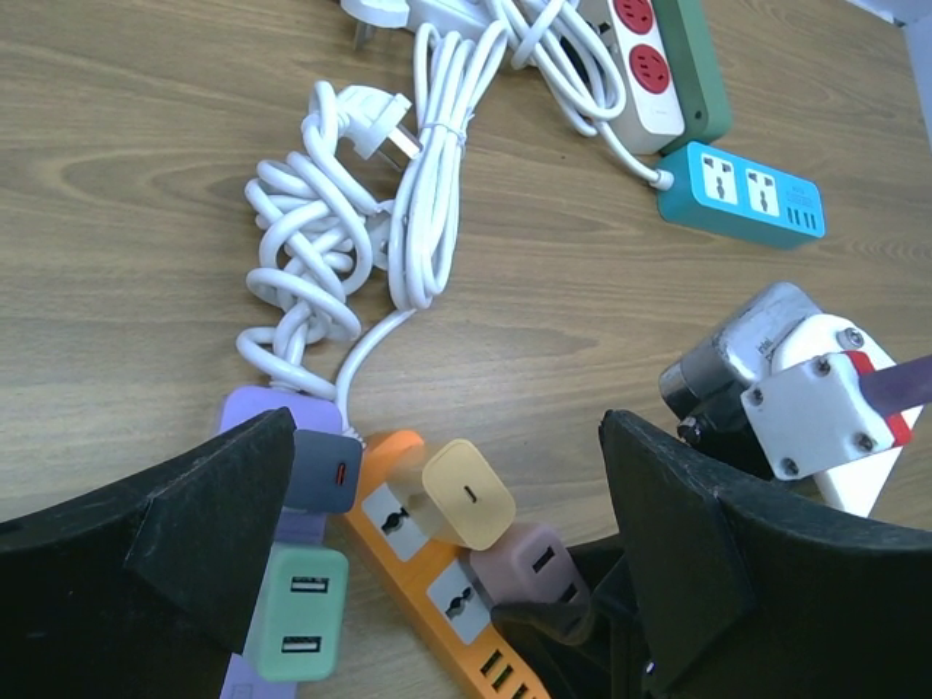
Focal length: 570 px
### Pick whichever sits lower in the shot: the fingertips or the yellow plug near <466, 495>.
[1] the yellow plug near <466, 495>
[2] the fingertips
[1]

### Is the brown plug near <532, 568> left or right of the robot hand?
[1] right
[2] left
[1]

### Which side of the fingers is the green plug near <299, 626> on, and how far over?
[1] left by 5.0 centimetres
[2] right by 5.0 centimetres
[1]

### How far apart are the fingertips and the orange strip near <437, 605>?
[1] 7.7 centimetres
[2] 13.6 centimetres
[2]

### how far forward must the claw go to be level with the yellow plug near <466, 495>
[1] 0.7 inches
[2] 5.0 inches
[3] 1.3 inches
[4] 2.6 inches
[1]

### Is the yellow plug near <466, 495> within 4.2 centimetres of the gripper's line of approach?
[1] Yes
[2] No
[2]

